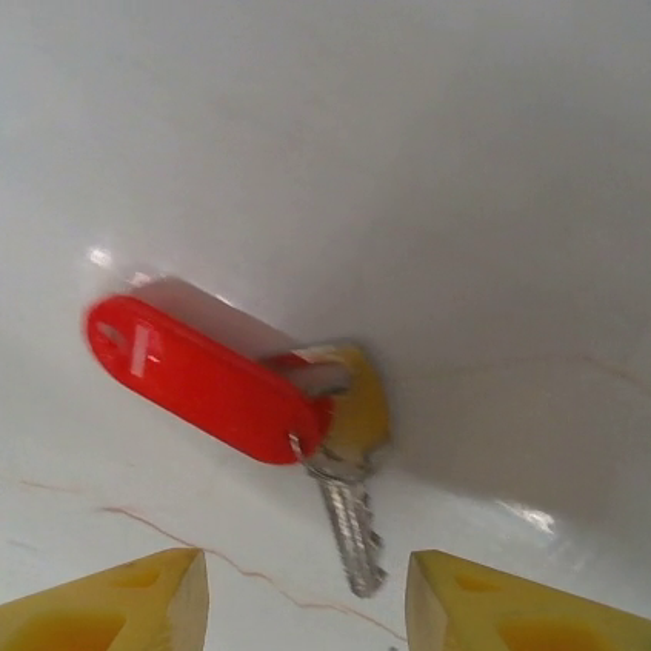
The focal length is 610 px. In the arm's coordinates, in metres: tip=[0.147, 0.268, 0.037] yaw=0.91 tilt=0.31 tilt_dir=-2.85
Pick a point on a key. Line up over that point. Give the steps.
Key: pixel (348, 516)
Spot straight below the gripper: (338, 503)
Error right in the image ≈ 0.002 m
Error up in the image ≈ -0.002 m
Image right, in the arm's axes = (cos(yaw), sin(yaw)) = (cos(0.91), sin(0.91)) = (0.614, 0.790)
Image up, in the arm's axes = (-sin(yaw), cos(yaw)) = (-0.790, 0.614)
Move = error right * image right + error up * image up = 0.002 * (0.614, 0.790) + (-0.002) * (-0.790, 0.614) = (0.003, 0.000) m
Goal = tip + move = (0.147, 0.268) + (0.003, 0.000) = (0.150, 0.268) m
Distance to move = sqrt(0.003^2 + 0.000^2) = 0.003 m
Lined up already (within 0.02 m)? 0.003 < 0.02, so yes
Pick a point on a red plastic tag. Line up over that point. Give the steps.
Red plastic tag: pixel (202, 377)
Spot straight below the gripper: (338, 503)
Error right in the image ≈ -0.023 m
Error up in the image ≈ 0.025 m
Image right, in the arm's axes = (cos(yaw), sin(yaw)) = (cos(0.91), sin(0.91)) = (0.614, 0.790)
Image up, in the arm's axes = (-sin(yaw), cos(yaw)) = (-0.790, 0.614)
Move = error right * image right + error up * image up = -0.023 * (0.614, 0.790) + 0.025 * (-0.790, 0.614) = (-0.034, -0.003) m
Goal = tip + move = (0.147, 0.268) + (-0.034, -0.003) = (0.113, 0.265) m
Distance to move = sqrt((-0.034)^2 + (-0.003)^2) = 0.034 m
Lined up already (within 0.02 m)? 0.034 >= 0.02, so no
